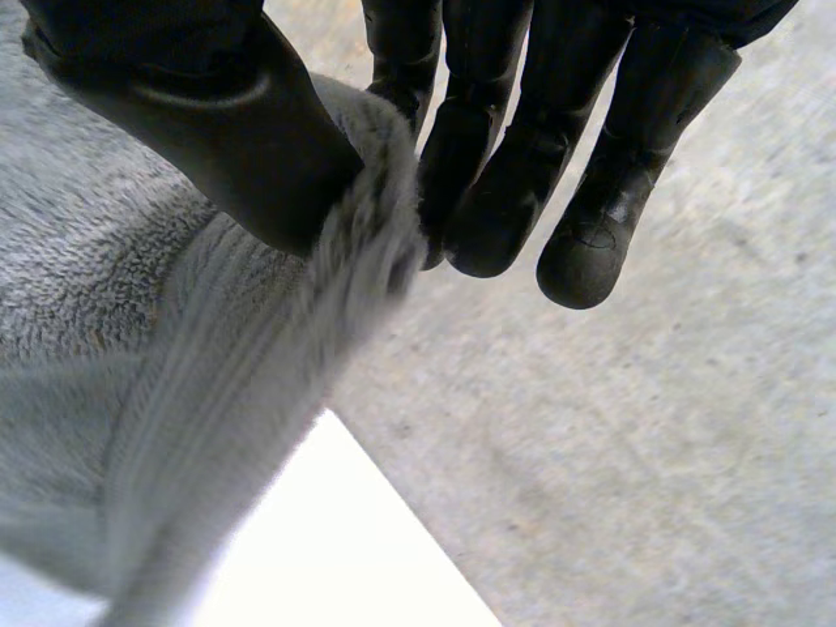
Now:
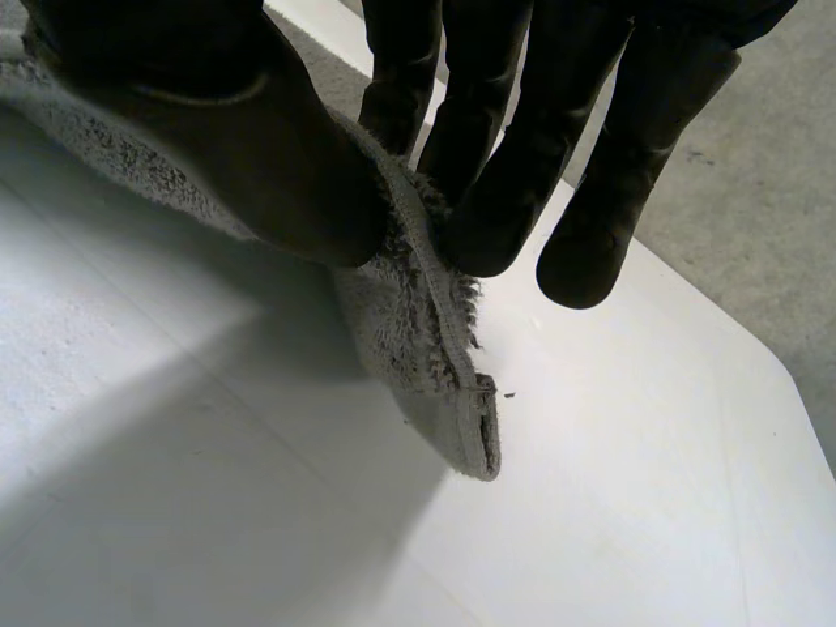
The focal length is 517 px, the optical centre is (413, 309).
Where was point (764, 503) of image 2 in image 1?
out of view
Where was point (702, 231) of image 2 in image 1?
[515, 588]
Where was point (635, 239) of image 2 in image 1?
[465, 582]
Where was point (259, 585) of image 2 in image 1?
out of view
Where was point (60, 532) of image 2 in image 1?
out of view
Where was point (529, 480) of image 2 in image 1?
out of view
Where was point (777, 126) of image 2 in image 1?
[569, 524]
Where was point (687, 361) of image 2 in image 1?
out of view
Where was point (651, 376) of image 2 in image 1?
out of view
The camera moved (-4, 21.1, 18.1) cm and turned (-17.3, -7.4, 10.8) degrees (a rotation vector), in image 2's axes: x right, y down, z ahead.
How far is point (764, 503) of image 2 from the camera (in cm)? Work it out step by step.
In image 1: out of view, so can't triangulate
Depth by eye ≈ 30.1 cm
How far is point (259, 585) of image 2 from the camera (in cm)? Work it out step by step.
In image 1: out of view, so can't triangulate
Depth by eye ≈ 12.5 cm
